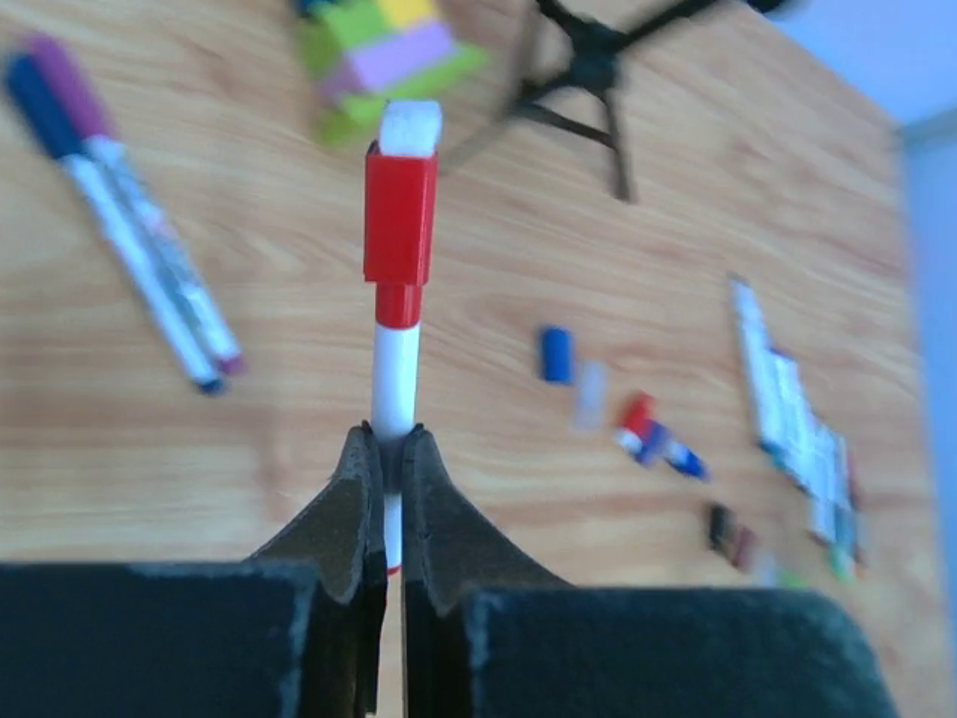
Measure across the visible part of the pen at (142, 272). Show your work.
True size ≈ 14.1 cm
Edge pixels: (9, 60), (217, 392)
Size in the image = √((217 - 9)² + (392 - 60)²) = 392 px
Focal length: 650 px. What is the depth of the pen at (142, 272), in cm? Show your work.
Distance = focal length · true size / size in the image = 650 · 14.1 / 392 = 23.4 cm
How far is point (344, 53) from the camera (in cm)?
28.8
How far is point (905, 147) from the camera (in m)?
0.801
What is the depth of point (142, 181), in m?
0.261
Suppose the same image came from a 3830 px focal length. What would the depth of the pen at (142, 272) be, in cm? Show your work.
Distance = focal length · true size / size in the image = 3830 · 14.1 / 392 = 137.8 cm
